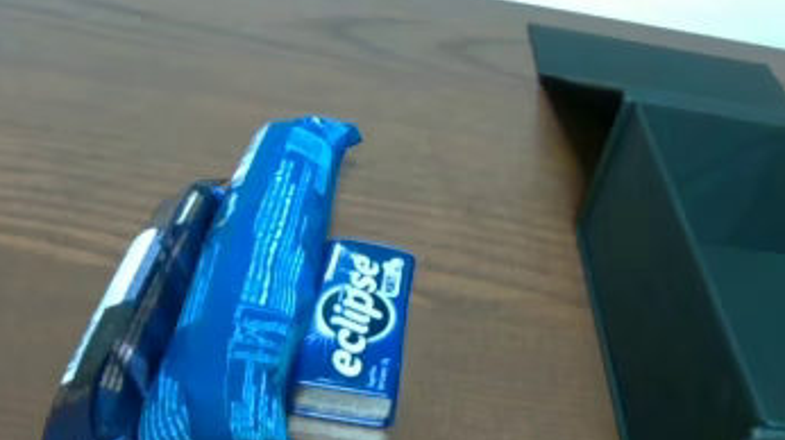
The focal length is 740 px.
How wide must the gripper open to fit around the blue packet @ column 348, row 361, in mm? 35 millimetres
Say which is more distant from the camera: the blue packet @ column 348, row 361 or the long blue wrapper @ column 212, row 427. The blue packet
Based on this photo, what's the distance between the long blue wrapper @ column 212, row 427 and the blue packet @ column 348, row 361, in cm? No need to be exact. 6 centimetres
